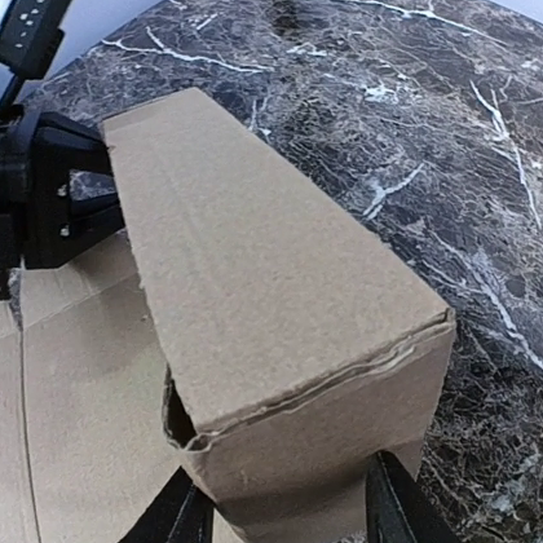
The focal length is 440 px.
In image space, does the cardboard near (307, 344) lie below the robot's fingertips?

Nope.

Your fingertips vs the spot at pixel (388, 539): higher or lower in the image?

Higher.

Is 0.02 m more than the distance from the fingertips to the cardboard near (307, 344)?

Nope.

